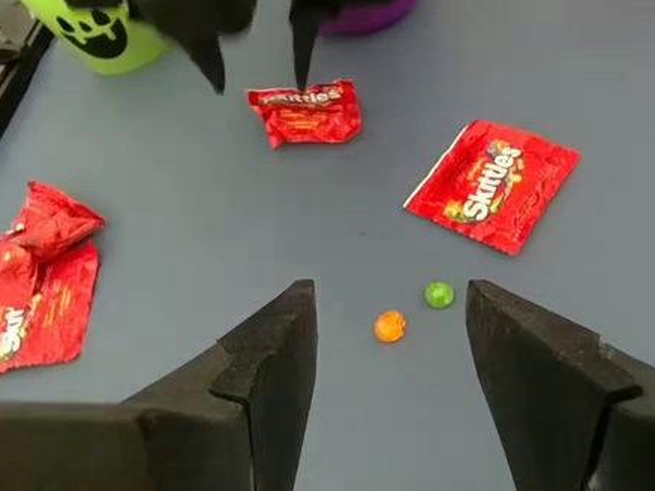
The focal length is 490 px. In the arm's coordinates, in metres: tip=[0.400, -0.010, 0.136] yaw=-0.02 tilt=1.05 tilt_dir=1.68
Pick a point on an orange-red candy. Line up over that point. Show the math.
Orange-red candy: at (390, 325)
Going straight down, the gripper lands at: (441, 463)
Error right in the image ~ -0.018 m
Error up in the image ~ 0.065 m
Image right, in the arm's axes = (cos(yaw), sin(yaw)) = (cos(-0.02), sin(-0.02)) = (1.000, -0.020)
Image up, in the arm's axes = (-sin(yaw), cos(yaw)) = (0.020, 1.000)
Move = error right * image right + error up * image up = -0.018 * (1.000, -0.020) + 0.065 * (0.020, 1.000) = (-0.017, 0.065) m
Target = tip + move = (0.400, -0.010) + (-0.017, 0.065) = (0.383, 0.055) m
Distance to move = sqrt((-0.017)**2 + 0.065**2) = 0.067 m
Lined up before the move (within 0.02 m)? 0.067 >= 0.02, so no
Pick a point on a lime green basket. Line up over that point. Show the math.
Lime green basket: at (116, 44)
Going straight down, the gripper lands at: (441, 463)
Error right in the image ~ -0.248 m
Error up in the image ~ 0.350 m
Image right, in the arm's axes = (cos(yaw), sin(yaw)) = (cos(-0.02), sin(-0.02)) = (1.000, -0.020)
Image up, in the arm's axes = (-sin(yaw), cos(yaw)) = (0.020, 1.000)
Move = error right * image right + error up * image up = -0.248 * (1.000, -0.020) + 0.350 * (0.020, 1.000) = (-0.241, 0.355) m
Target = tip + move = (0.400, -0.010) + (-0.241, 0.355) = (0.159, 0.345) m
Distance to move = sqrt((-0.241)**2 + 0.355**2) = 0.429 m
Lined up before the move (within 0.02 m)? 0.429 >= 0.02, so no
